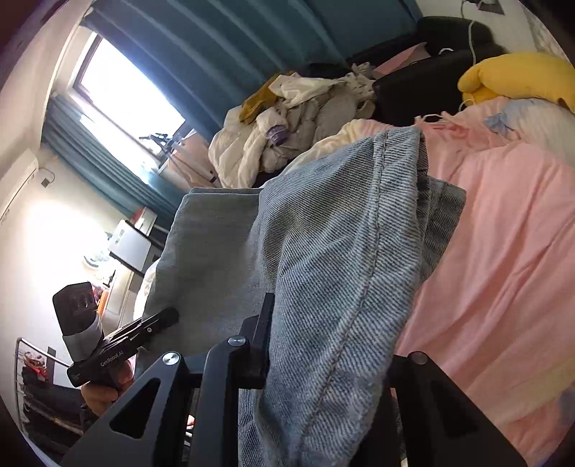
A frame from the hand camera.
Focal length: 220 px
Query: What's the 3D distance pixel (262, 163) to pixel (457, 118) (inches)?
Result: 34.8 in
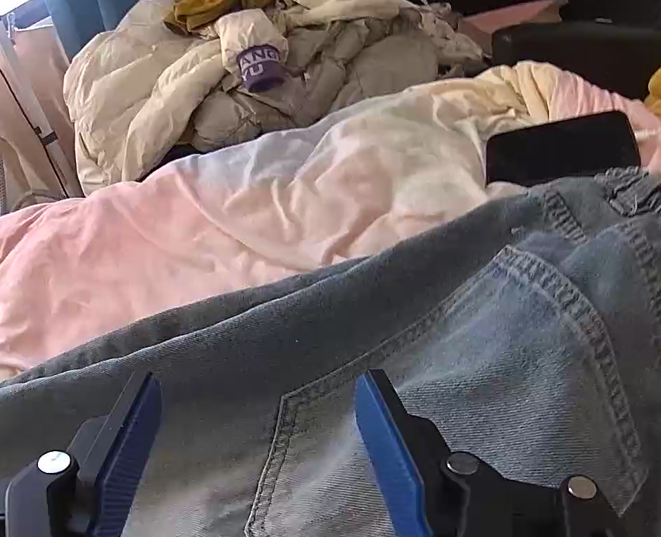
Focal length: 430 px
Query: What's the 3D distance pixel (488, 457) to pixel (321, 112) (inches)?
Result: 30.3 in
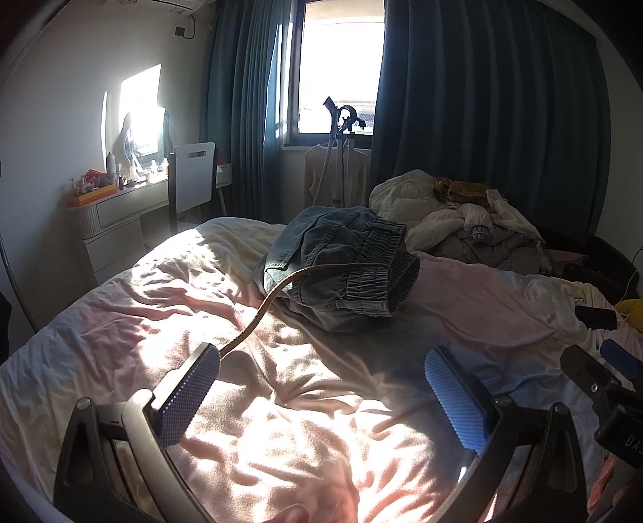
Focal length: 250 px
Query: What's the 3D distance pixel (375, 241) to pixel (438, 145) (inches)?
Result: 47.5 in
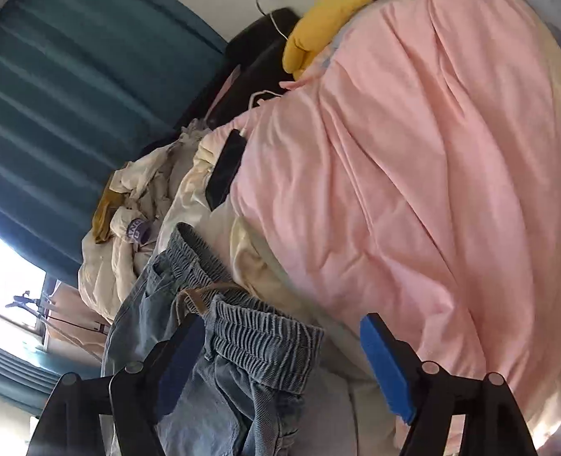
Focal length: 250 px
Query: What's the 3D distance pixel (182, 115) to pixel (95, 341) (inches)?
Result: 57.3 in
